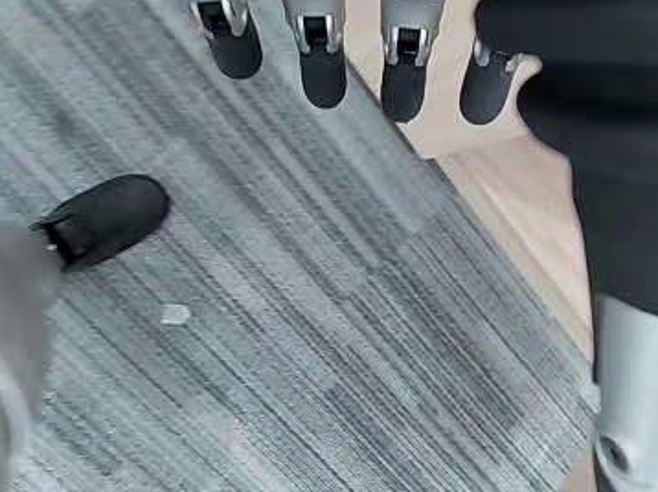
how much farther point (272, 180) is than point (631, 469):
57.0 cm
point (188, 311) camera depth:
62.9 cm
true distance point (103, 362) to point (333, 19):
54.2 cm
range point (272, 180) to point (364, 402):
28.0 cm
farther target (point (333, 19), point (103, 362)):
Point (103, 362)
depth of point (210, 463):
63.9 cm
